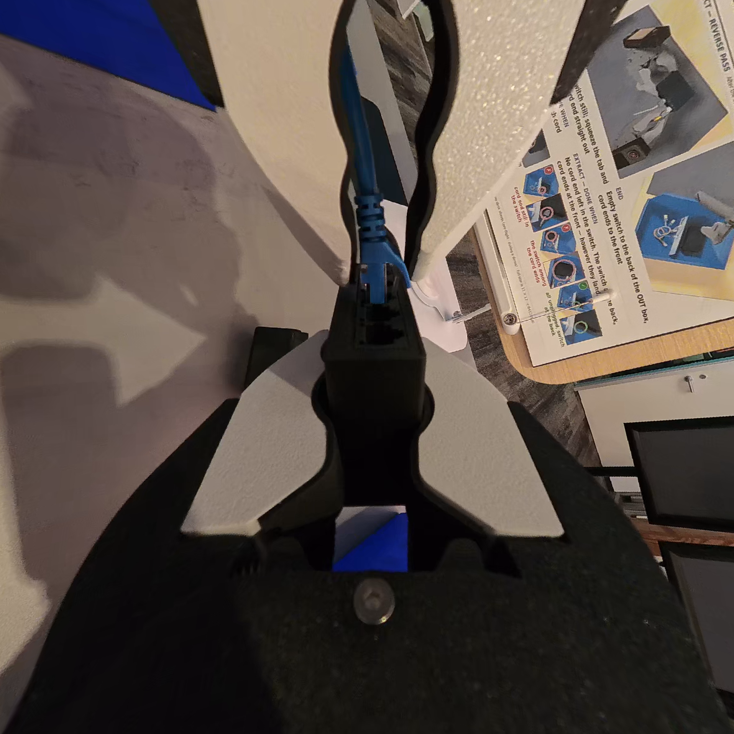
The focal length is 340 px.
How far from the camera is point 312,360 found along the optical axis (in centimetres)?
10.8

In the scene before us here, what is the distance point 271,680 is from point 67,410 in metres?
0.223

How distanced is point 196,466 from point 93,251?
225 millimetres

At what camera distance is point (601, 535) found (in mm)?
60

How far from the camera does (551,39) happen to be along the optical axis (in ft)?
0.202

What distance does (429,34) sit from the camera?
9.100 feet

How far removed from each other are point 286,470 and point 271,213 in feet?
1.036

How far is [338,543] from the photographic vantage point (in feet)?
0.985

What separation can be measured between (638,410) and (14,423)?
422.4 cm

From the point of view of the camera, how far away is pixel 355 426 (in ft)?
0.288

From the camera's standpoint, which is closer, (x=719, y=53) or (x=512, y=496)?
(x=512, y=496)

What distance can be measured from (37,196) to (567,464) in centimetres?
30.4

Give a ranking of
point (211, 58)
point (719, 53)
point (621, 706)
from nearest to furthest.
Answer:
1. point (621, 706)
2. point (211, 58)
3. point (719, 53)

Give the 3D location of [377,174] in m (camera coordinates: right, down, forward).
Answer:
(0.016, -0.270, 0.473)

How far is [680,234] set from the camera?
283mm

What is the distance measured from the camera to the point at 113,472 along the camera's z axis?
20.5cm

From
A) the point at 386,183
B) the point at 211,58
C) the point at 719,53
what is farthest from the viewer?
the point at 386,183

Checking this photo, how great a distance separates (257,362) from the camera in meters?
0.260

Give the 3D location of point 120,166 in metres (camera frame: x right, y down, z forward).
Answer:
(-0.175, -0.142, 0.244)

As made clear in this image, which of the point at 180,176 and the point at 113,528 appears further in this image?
the point at 180,176

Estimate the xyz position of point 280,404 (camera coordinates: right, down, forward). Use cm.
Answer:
(-2.3, 1.0, 9.1)

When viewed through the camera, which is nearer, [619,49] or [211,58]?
[211,58]

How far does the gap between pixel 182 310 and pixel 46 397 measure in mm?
93
